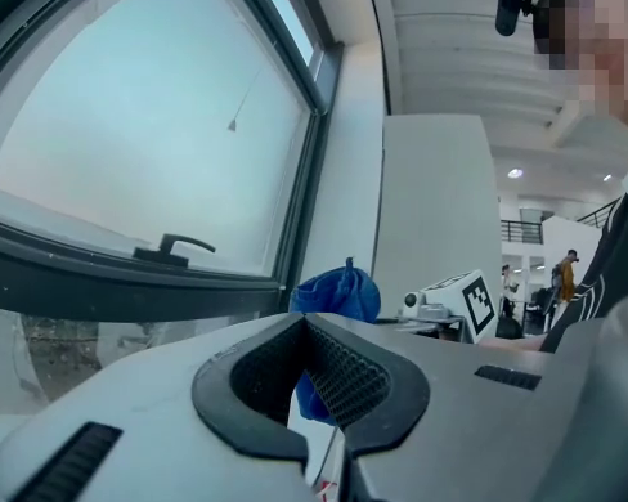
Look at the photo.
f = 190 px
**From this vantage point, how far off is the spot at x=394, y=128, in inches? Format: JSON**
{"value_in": 26.7}

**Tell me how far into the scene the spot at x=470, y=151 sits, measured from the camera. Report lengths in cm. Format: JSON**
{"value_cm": 55.9}

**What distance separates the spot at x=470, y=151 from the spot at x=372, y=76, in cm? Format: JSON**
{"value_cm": 62.8}

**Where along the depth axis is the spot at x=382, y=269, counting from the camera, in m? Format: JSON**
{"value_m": 0.633}

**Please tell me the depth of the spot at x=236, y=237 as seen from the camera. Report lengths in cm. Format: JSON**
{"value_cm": 54.0}

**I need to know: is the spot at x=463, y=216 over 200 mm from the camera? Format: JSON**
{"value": true}

